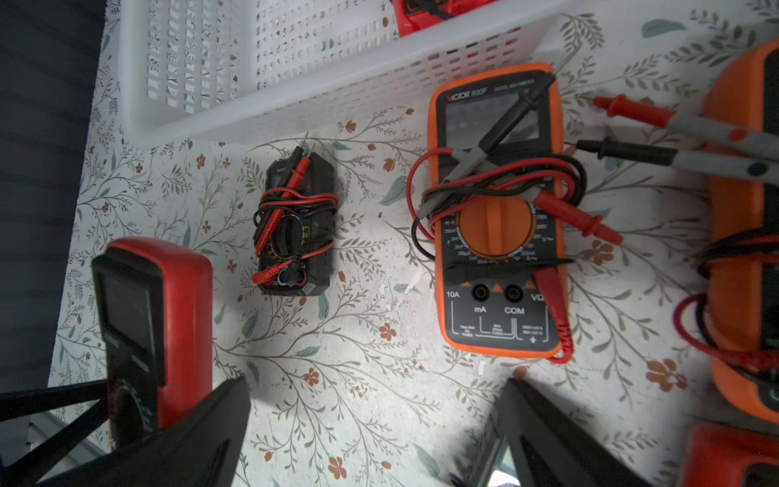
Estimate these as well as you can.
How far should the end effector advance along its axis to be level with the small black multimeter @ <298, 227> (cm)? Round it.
16cm
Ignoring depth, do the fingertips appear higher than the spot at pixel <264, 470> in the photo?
yes
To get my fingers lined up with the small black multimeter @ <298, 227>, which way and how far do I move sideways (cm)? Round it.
7cm to the left
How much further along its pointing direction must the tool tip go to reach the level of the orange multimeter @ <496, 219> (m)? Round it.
0.10m
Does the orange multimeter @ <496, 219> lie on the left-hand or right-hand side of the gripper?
right
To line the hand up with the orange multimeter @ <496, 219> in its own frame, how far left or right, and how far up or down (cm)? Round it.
7cm to the right, 2cm up
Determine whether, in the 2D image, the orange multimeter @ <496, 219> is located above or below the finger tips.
above
